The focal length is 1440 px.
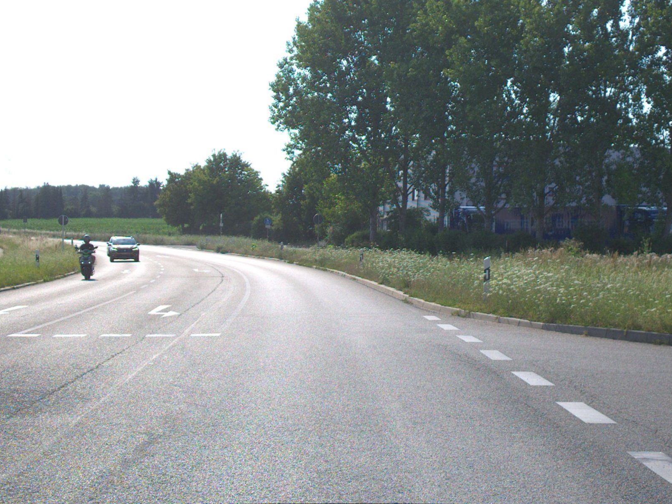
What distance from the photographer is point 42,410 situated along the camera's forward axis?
12.9 metres

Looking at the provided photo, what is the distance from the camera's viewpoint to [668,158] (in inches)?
2928

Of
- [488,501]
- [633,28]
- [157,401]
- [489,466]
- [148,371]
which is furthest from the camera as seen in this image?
[633,28]

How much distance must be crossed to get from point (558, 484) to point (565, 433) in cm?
234

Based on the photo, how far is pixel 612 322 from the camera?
2254 cm

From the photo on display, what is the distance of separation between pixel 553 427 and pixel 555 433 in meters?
0.29

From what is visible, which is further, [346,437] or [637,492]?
[346,437]

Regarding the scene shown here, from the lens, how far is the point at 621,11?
76.5 m

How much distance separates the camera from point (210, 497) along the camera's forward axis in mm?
8631

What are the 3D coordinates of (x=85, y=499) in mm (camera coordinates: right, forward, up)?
(-1458, 8391, -1431)

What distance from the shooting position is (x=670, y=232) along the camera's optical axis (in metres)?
76.9

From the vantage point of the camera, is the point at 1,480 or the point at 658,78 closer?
the point at 1,480

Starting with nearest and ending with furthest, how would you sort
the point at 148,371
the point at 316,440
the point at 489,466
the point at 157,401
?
the point at 489,466 < the point at 316,440 < the point at 157,401 < the point at 148,371

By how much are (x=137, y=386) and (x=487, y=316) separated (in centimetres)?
1315

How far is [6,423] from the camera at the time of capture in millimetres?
11834

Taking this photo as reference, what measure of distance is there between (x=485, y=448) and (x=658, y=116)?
6428 centimetres

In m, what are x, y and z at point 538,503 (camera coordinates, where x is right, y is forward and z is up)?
(1.19, 8.51, -1.48)

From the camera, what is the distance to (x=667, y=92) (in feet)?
232

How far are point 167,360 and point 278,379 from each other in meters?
2.82

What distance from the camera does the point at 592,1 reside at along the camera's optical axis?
7649 cm

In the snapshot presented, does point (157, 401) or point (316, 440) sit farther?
point (157, 401)

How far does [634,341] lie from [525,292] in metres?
4.84

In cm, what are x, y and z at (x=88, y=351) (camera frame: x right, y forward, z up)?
(-337, 1965, -135)
